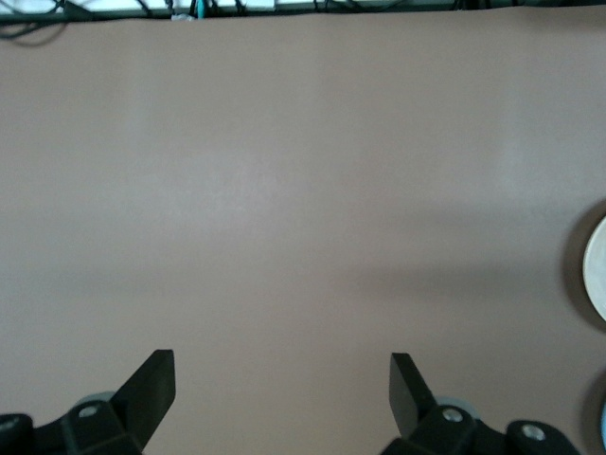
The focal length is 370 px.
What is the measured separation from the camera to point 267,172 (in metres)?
0.507

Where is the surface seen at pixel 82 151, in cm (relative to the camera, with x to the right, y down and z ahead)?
(-32.3, -11.6, 52.7)

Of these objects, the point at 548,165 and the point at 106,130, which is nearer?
the point at 548,165

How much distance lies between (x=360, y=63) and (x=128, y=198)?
1.231ft

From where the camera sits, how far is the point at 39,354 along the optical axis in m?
0.555

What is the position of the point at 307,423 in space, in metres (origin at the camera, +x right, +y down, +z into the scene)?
(0.002, 0.276, 0.526)

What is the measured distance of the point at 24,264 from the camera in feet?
1.794

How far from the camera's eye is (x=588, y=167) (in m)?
0.472

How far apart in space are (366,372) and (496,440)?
0.436 metres

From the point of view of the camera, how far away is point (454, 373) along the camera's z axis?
1.652 feet

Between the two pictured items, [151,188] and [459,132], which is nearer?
[459,132]

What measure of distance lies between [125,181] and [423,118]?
42.5 cm

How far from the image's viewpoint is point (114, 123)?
0.521 metres

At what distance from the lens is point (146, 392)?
12.3cm

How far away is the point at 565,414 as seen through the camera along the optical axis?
0.495m

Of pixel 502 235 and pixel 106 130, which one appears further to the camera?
pixel 106 130

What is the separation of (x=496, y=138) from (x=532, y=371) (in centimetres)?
31.7
